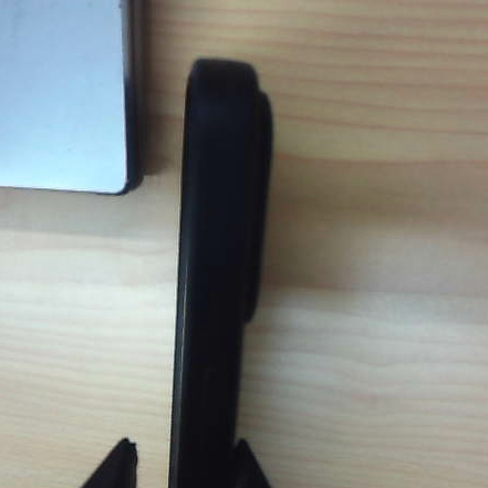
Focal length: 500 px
- the silver Dell laptop near column 1, row 93 left/right of gripper: left
- EE vertical move in image to aim at the silver Dell laptop near column 1, row 93: up
